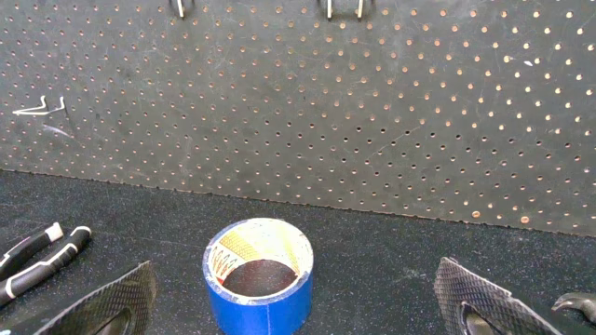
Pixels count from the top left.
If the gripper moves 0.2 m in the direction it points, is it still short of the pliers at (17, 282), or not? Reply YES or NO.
NO

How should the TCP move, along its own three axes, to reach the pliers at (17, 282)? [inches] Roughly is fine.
Measured from the fingertips in the tool frame, the pliers at (17, 282) lies 10 in to the left, 5 in down and 4 in forward.

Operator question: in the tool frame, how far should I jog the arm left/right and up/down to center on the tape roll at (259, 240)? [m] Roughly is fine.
To center the tape roll at (259, 240) on the tool axis, the gripper moves 0.04 m to the left and 0.12 m down.

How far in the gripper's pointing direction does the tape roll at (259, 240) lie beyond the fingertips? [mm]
Roughly 142 mm ahead of the tips.

